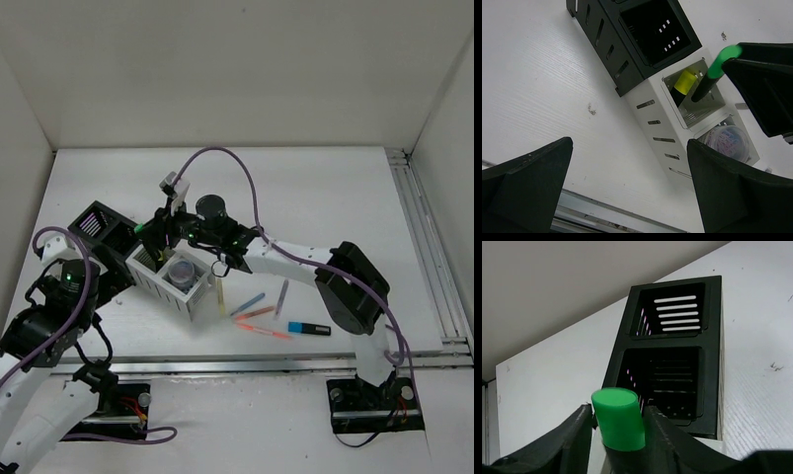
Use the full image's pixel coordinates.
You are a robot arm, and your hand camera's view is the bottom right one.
Give the straight-line distance between the green-capped highlighter at (618, 419) and the tool tip. I need it in centimetres. -> Estimated at 1.5 cm.
